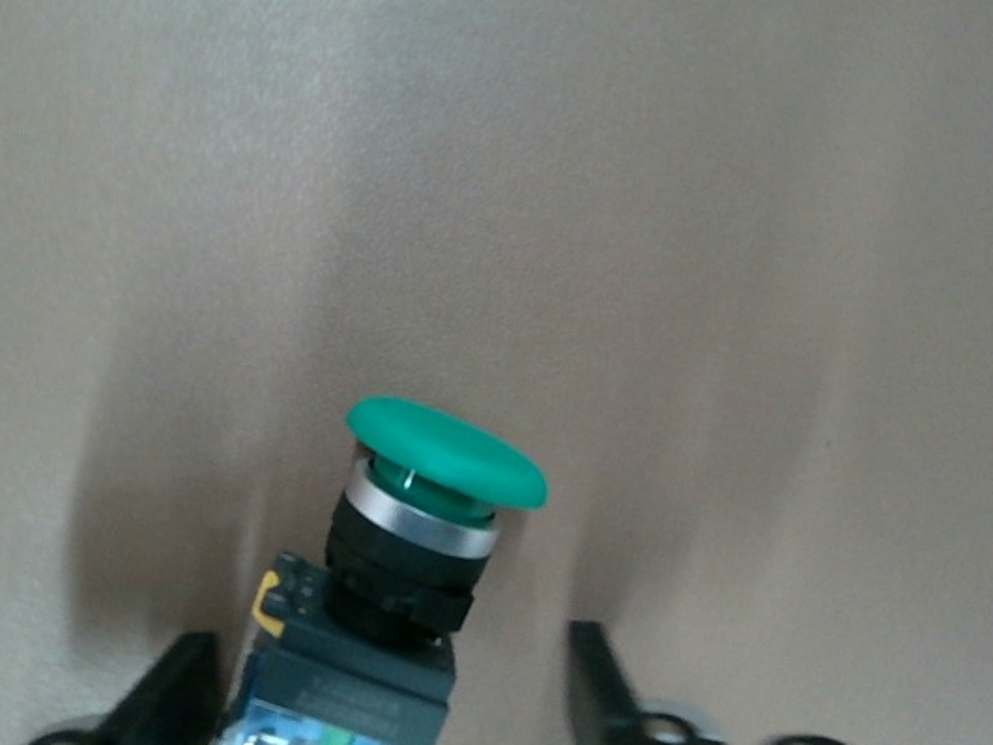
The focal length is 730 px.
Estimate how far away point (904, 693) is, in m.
0.17
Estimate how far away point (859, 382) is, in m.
0.16
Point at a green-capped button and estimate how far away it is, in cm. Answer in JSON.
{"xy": [440, 463], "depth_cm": 12.2}
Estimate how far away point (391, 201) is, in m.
0.14
